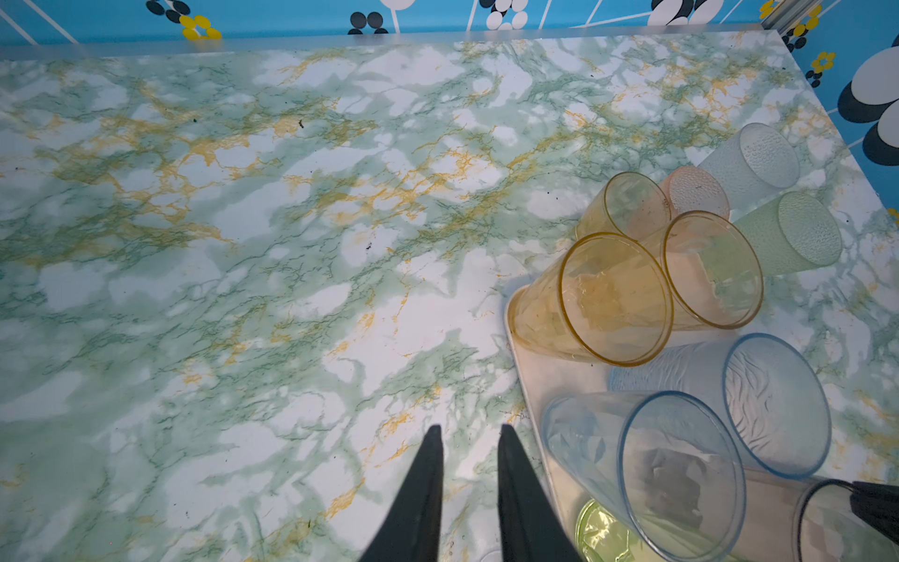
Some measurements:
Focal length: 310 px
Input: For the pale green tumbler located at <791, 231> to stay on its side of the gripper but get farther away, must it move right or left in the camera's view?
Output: right
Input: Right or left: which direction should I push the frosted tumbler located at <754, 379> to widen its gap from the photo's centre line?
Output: right
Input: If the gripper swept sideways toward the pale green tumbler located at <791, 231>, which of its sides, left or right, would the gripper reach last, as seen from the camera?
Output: right
